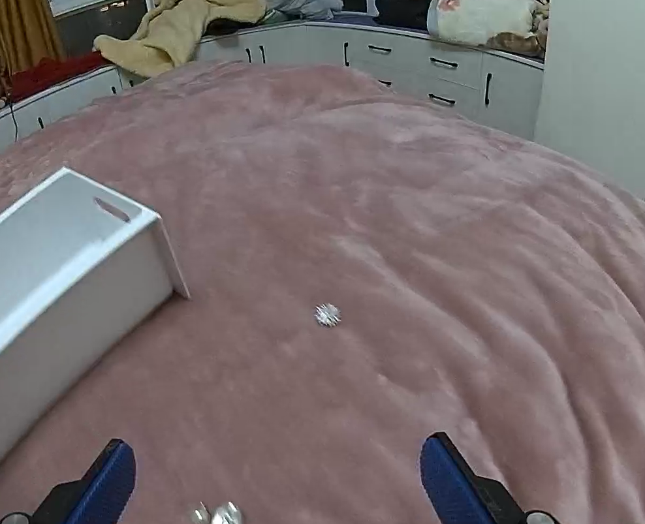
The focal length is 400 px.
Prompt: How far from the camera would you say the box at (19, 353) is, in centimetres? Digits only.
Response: 21.8

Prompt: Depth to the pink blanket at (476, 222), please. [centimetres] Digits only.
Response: 41.6

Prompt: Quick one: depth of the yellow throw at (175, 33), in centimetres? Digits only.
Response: 159.1

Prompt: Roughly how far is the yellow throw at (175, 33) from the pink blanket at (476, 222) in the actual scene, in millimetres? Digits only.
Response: 1783

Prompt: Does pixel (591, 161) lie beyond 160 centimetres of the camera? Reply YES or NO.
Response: NO

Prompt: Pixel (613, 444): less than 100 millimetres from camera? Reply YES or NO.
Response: NO

